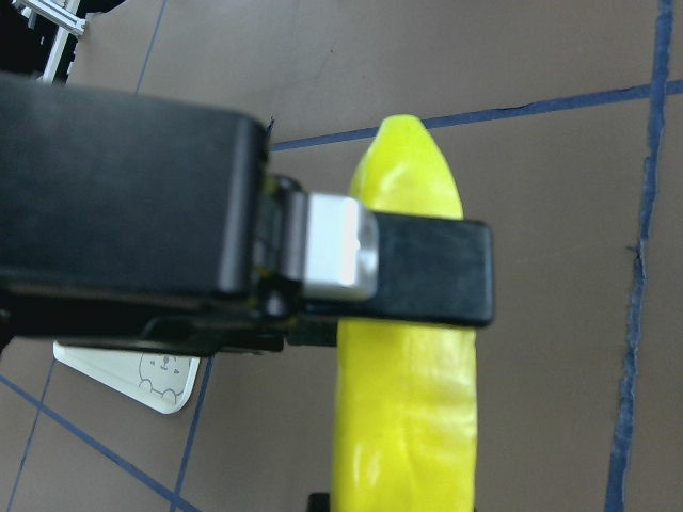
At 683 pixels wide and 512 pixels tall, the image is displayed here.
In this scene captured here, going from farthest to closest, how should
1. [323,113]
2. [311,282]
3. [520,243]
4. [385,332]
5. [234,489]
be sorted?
1. [323,113]
2. [234,489]
3. [520,243]
4. [385,332]
5. [311,282]

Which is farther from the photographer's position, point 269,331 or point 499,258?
point 499,258

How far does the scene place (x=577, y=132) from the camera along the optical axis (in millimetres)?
350

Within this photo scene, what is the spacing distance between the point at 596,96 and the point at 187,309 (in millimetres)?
359

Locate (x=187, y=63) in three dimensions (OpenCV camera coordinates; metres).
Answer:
(-0.244, -0.299, 0.772)

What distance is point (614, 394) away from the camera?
0.293m

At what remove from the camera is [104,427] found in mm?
636

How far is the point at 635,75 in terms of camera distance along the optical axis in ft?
1.099

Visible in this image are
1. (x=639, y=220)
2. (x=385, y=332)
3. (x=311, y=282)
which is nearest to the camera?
(x=311, y=282)

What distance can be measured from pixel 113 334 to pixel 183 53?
801 mm

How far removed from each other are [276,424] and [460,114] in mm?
320

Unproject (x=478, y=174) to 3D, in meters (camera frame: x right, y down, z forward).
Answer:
(0.108, -0.063, 0.391)

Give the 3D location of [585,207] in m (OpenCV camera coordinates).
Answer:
(0.164, -0.032, 0.333)

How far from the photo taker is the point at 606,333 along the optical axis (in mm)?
304

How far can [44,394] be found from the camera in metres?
0.776

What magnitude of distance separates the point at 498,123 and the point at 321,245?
345 mm

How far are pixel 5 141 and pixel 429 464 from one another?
0.091 metres

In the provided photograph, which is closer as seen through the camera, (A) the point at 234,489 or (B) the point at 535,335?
(B) the point at 535,335

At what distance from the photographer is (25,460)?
0.755 m

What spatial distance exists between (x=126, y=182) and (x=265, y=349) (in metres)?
0.078

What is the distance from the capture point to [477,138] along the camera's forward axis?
1.316 ft

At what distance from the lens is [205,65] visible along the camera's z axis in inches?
28.94

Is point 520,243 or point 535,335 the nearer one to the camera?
point 535,335
